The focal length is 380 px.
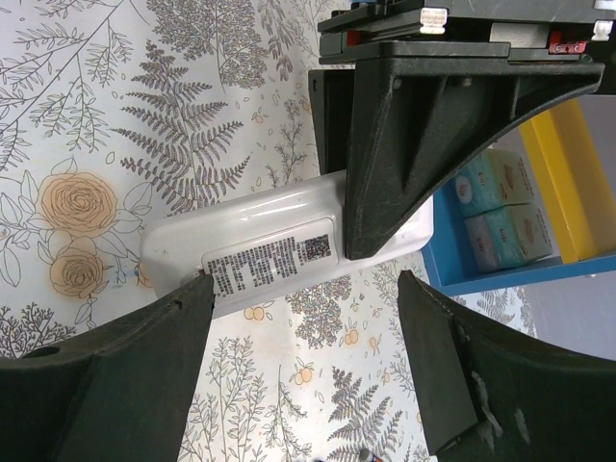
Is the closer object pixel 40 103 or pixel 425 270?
pixel 40 103

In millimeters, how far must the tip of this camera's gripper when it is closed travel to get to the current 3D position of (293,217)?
27

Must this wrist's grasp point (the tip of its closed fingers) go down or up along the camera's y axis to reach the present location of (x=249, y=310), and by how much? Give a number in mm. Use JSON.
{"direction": "down", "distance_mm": 34}

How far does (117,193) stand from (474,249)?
39.7 cm

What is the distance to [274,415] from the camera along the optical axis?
26.0cm

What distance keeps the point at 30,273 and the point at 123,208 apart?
61mm

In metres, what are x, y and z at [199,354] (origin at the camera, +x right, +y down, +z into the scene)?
(-0.038, 0.042, 0.133)

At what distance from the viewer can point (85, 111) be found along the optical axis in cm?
23.4

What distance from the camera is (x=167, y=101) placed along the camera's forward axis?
0.27 meters

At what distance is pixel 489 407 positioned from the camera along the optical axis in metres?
0.07

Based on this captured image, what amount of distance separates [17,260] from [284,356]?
17.4cm

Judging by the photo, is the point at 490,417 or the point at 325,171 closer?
the point at 490,417

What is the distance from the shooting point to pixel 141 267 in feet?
0.76

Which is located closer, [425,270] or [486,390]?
[486,390]

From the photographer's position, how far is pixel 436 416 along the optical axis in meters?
0.10

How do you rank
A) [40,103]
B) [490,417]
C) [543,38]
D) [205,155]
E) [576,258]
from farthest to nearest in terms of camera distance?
[576,258] > [205,155] > [40,103] > [543,38] > [490,417]

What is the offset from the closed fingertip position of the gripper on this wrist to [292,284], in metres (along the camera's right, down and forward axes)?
(-0.006, 0.002, 0.014)

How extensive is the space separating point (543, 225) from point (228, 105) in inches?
16.44

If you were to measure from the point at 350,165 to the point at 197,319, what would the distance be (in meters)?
0.08

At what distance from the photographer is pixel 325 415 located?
286mm

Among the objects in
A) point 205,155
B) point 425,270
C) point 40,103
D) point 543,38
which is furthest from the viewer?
point 425,270

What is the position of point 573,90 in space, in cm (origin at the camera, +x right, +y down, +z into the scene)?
(10.3, -5.6, 14.5)

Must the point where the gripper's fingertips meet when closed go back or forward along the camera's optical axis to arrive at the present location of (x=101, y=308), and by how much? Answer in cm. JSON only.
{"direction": "forward", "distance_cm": 6.2}

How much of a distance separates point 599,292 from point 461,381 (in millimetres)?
565

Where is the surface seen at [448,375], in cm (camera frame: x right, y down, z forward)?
(3.6, 3.6, 9.6)

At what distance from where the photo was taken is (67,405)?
0.199 feet

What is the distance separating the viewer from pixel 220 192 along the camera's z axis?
0.917ft
